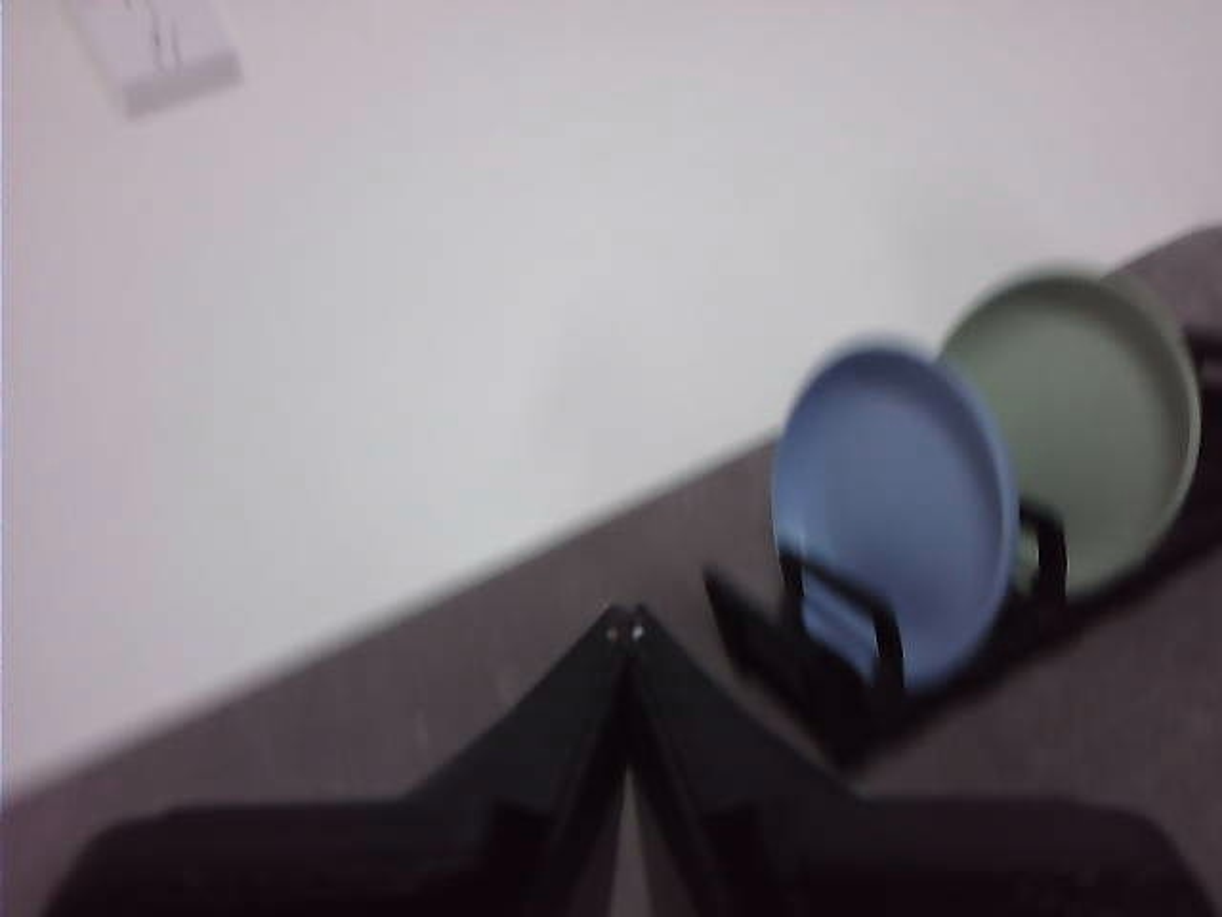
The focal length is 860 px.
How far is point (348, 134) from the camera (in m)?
0.690
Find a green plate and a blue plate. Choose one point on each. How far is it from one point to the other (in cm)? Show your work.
Green plate: at (1079, 363), depth: about 51.6 cm
Blue plate: at (892, 478), depth: about 50.3 cm
Gap in the image plane: about 13.2 cm
Depth gap = 51.6 - 50.3 = 1.3 cm
Distance = sqrt(gap in the image plane^2 + depth gap^2) = sqrt(13.2^2 + 1.3^2) = 13.3 cm
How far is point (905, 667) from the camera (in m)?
0.467
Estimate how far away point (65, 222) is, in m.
0.637
